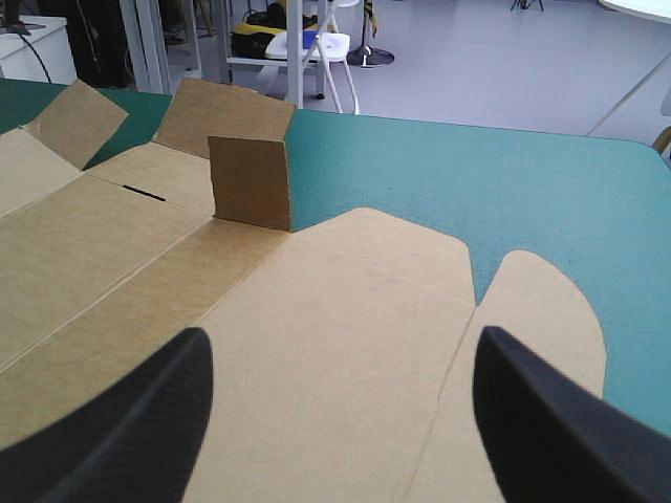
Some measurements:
> How far into the scene is the spot at pixel <85, 25>, counting from the camera (metres)?
approx. 2.34 metres
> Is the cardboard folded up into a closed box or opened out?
Opened out, mostly flat
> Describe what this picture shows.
A large, mostly flattened piece of brown cardboard with a few flaps sticking up lies on a green table, with a white folding chair and other items in the background.
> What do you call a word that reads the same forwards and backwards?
A palindrome
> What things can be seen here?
Cardboard, green table, white chair, metal posts, dark gripper fingers
